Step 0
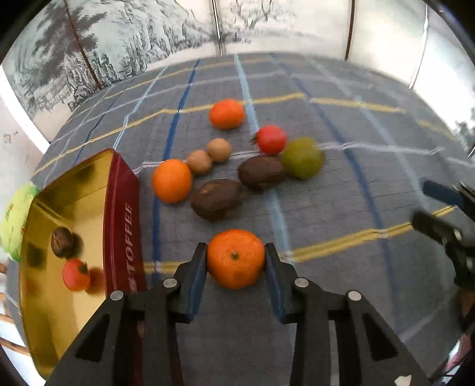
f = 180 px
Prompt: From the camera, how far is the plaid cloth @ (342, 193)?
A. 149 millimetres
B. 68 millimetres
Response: A. 149 millimetres

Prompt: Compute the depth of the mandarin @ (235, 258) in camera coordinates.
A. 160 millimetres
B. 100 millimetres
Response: B. 100 millimetres

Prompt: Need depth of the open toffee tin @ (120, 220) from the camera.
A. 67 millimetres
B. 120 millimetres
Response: B. 120 millimetres

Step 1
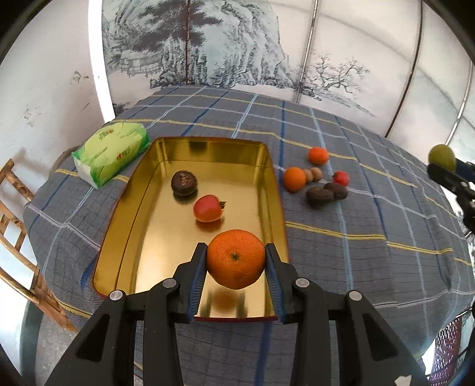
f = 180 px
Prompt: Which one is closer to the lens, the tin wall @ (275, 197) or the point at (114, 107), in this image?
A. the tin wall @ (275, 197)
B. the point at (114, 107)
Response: A. the tin wall @ (275, 197)

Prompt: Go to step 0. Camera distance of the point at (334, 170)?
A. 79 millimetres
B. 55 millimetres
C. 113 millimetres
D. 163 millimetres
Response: D. 163 millimetres

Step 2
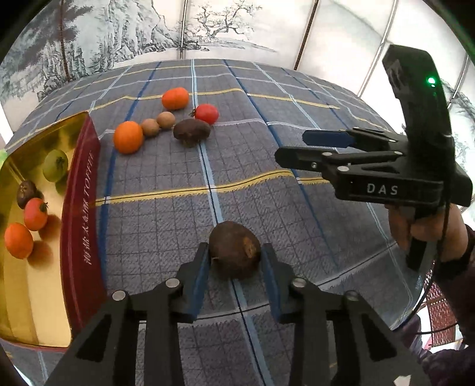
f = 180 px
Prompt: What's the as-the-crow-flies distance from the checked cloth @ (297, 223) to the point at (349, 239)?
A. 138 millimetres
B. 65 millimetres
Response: B. 65 millimetres

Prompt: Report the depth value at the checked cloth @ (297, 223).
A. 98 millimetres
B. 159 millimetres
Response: B. 159 millimetres

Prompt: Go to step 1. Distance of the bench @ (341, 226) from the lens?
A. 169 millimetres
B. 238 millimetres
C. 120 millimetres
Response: B. 238 millimetres

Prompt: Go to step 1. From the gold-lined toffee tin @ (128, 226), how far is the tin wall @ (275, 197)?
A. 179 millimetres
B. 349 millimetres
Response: A. 179 millimetres

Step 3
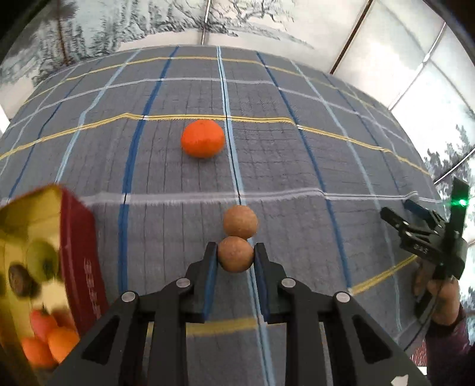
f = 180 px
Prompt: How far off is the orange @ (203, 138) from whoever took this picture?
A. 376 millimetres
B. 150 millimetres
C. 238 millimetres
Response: B. 150 millimetres

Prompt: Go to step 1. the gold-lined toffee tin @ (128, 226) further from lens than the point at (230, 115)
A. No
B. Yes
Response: A. No

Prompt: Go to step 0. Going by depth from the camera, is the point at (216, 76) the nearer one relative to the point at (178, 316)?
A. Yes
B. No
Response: B. No

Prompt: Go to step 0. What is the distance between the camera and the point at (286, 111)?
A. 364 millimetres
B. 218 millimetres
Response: B. 218 millimetres

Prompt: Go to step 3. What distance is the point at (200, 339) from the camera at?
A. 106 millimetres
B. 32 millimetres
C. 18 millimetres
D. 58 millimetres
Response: A. 106 millimetres

